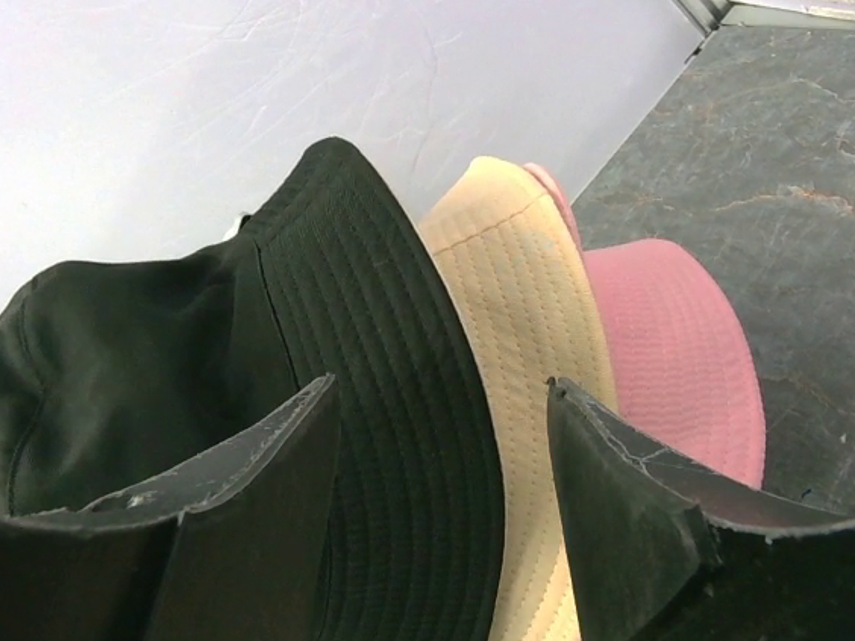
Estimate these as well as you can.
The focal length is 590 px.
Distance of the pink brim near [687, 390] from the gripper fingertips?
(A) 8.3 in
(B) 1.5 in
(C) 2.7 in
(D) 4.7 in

D

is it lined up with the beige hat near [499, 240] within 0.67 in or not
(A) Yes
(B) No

B

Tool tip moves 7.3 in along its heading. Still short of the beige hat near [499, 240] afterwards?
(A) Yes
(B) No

B

